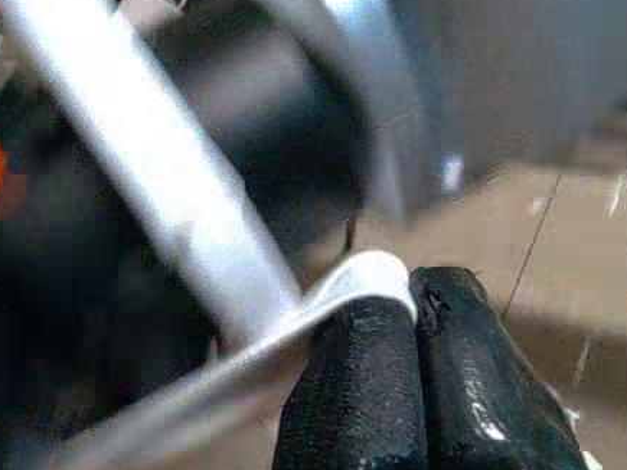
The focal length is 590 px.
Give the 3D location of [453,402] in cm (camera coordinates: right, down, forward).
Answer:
(1.5, 1.9, 6.3)

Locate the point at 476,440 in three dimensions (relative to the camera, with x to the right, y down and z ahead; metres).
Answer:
(0.017, 0.021, 0.059)

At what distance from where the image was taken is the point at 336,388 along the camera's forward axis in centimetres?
6.5

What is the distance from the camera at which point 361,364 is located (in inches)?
2.63

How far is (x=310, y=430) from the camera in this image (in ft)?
0.205

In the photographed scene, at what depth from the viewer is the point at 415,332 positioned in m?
0.076

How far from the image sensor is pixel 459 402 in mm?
63

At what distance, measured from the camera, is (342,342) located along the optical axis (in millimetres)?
70

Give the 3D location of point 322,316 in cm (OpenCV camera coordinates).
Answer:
(0.1, 1.1, 7.9)

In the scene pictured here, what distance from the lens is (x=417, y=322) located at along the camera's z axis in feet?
0.257

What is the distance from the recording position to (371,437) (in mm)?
60

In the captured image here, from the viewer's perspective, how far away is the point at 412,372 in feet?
0.221
